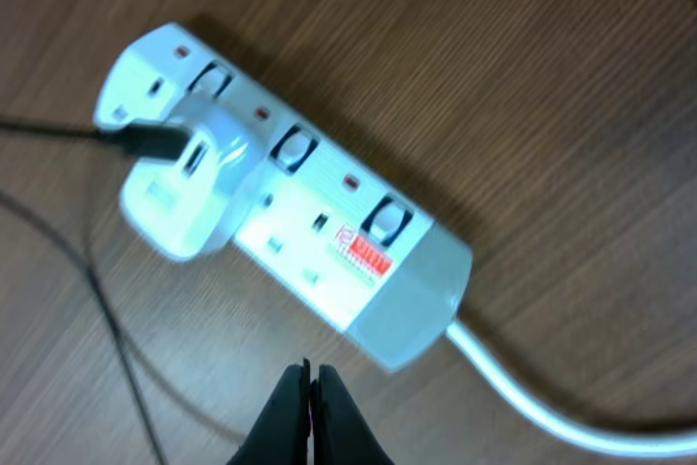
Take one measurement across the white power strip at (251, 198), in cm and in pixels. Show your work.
Physical span ≈ 20.7 cm
Edge pixels: (103, 88), (437, 337)
Span in the image = √((437 − 103)² + (337 − 88)²) = 417 px
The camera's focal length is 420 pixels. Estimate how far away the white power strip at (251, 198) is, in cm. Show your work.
Distance = focal length × physical span / span in the image = 420 × 20.7 / 417 = 20.8 cm
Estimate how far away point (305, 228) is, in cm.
19.5
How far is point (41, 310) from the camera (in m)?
0.286
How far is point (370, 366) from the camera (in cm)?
21.9
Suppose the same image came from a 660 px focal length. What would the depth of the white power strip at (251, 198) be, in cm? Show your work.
Distance = focal length × physical span / span in the image = 660 × 20.7 / 417 = 32.8 cm
